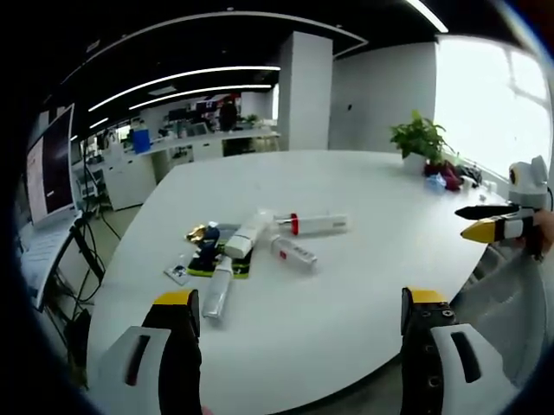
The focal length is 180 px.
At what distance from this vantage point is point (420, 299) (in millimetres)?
79

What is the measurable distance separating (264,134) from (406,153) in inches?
80.43

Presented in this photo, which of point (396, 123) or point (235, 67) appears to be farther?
point (235, 67)

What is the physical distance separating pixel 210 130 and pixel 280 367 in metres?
4.017

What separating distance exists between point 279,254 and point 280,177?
0.433m

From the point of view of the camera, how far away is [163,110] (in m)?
3.702

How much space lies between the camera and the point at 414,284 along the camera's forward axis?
26.0 centimetres

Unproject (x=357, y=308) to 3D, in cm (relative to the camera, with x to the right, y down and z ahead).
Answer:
(9.2, 13.9, 23.1)

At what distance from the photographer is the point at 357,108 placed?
8.900 ft

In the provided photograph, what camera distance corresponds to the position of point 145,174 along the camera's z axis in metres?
1.893

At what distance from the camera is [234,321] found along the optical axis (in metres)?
0.208

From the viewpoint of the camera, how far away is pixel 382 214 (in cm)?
47.2

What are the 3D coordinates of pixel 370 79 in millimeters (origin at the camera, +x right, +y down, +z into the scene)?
(1250, -2226, 2277)

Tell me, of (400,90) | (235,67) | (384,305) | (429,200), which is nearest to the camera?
(384,305)

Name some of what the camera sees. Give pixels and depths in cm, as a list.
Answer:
- white table [363, 259]: 32.2 cm

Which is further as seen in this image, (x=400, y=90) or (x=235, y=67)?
(x=235, y=67)

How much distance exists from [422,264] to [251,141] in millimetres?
3261

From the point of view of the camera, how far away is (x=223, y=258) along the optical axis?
284 mm
